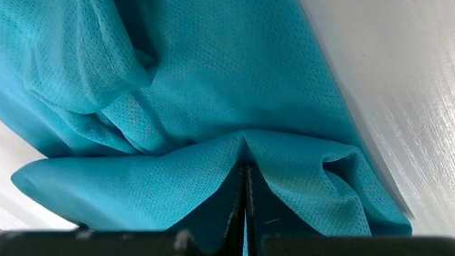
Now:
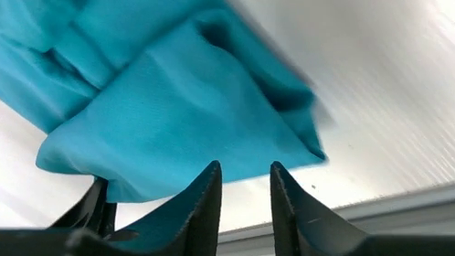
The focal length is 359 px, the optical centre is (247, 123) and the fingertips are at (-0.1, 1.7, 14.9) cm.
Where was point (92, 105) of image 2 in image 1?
[134, 167]
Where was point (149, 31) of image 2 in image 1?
[237, 122]
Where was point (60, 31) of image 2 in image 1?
[116, 97]
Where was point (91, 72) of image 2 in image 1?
[141, 138]
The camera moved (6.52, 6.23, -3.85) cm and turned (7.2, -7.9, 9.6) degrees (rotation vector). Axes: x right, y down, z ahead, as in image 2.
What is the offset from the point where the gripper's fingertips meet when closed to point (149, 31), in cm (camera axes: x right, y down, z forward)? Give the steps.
Match in image 1: (237, 122)
Lens distortion: small
Without the rotation = (237, 122) rotated by (-7.2, 7.9, -9.6) degrees = (290, 165)
Shift in x = 290 - 149 = 141 px
Pixels from centre = 290 - 247 = 43 px
Depth = (focal length × move right - pixels from centre × move ahead) / shift = (359 × 6.52 - 43 × (-3.85)) / 141 = (2340.68 - (-165.55)) / 141 = 2506.23 / 141 = 17.8 cm
Right of the camera = (x - centre x) × depth / focal length = (149 - 247) × 17.8 / 359 = -4.9 cm
Down from the camera = (y - centre y) × depth / focal length = (31 - 123) × 17.8 / 359 = -4.6 cm
Offset = (right, down, depth) - fingertips = (-4.9, -4.6, 17.8) - (-0.1, 1.7, 14.9) = (-4.8, -6.3, 2.9) cm
Between the fingers? no
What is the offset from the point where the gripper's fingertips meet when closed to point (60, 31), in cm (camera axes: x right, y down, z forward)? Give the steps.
Match in image 1: (116, 97)
Lens distortion: small
Without the rotation = (116, 97) rotated by (-7.2, 7.9, -9.6) degrees = (171, 160)
Shift in y = 160 - 31 = 129 px
Pixels from centre = 160 - 123 = 37 px
Depth = (focal length × move down - pixels from centre × move ahead) / shift = (359 × 6.23 - 37 × (-3.85)) / 129 = (2236.57 - (-142.45)) / 129 = 2379.02 / 129 = 18.4 cm
Right of the camera = (x - centre x) × depth / focal length = (60 - 247) × 18.4 / 359 = -9.6 cm
Down from the camera = (y - centre y) × depth / focal length = (31 - 123) × 18.4 / 359 = -4.7 cm
Offset = (right, down, depth) - fingertips = (-9.6, -4.7, 18.4) - (-0.1, 1.7, 14.9) = (-9.5, -6.4, 3.5) cm
Between the fingers? no
